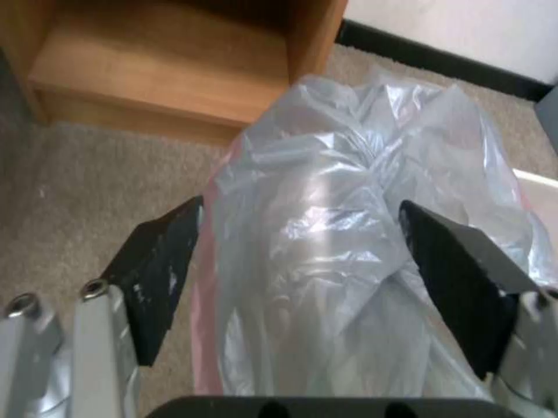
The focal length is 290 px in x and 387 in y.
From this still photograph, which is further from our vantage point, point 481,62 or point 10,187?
point 481,62

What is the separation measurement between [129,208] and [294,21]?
1.145 feet

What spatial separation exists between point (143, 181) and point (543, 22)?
3.139ft

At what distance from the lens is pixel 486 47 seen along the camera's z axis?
73.1cm

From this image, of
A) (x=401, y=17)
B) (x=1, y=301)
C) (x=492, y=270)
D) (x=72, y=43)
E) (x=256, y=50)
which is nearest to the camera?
(x=492, y=270)

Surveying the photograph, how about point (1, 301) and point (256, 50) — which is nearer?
point (1, 301)

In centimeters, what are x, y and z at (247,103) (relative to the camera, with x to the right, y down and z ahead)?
(-5.1, -12.8, 45.8)

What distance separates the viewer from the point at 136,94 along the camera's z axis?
0.408 meters

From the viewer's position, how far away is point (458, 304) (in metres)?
0.096

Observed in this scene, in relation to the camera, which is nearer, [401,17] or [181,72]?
[181,72]

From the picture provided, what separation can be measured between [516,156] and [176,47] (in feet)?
2.783

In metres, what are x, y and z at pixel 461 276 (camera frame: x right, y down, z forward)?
(0.062, 0.017, 0.096)

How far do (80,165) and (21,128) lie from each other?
0.093 metres

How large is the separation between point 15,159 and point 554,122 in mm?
1236

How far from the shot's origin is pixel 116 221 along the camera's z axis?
1.267 feet

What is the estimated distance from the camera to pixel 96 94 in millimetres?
392

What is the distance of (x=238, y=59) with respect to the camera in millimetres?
494

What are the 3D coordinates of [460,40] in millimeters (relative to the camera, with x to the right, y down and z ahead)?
(466, -324, 719)

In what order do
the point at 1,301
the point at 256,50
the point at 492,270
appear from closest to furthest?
the point at 492,270
the point at 1,301
the point at 256,50

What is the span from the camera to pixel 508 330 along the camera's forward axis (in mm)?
79

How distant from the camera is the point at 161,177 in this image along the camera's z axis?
0.429m

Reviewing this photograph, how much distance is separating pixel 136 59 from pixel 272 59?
225 mm

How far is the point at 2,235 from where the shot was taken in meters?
0.341
